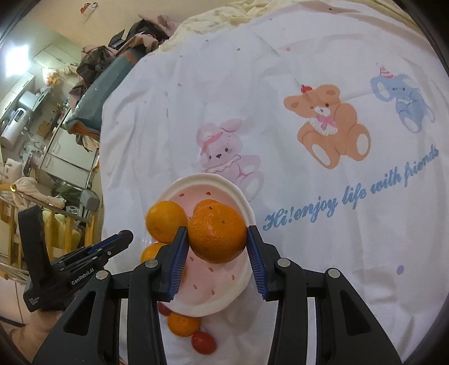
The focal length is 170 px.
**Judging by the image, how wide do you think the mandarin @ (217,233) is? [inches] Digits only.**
1.7

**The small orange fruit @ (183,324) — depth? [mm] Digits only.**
171

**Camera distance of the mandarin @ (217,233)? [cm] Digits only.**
10.7

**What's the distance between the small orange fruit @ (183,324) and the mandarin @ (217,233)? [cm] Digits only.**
17.0

